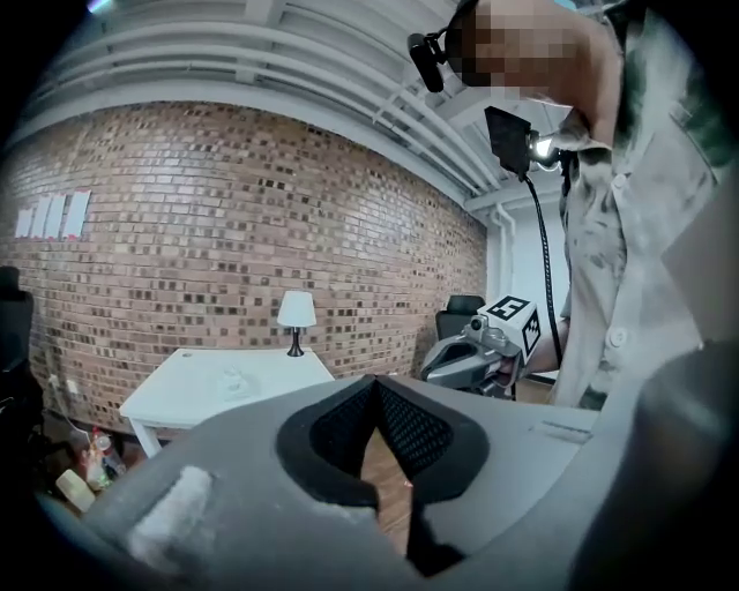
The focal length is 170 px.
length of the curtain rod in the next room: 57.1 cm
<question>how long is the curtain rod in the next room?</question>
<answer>57.1 cm</answer>
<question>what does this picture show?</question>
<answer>a fisheye view past a gripper's black jaws, with a person in a patterned shirt on the right and a white table by a brick wall behind.</answer>
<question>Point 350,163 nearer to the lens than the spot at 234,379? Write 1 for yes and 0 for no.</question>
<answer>0</answer>
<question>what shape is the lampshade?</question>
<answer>a tapered cone with a flat top</answer>
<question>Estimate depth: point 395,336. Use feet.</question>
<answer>5 feet</answer>
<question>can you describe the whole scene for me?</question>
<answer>it's an indoor room with a brick wall and white pipes running along the ceiling. a white table with a lamp stands near the wall, and there are dark chairs on both sides. in front are a gripper's black jaws, and a person on the right has another gripper with black and white markers on it.</answer>
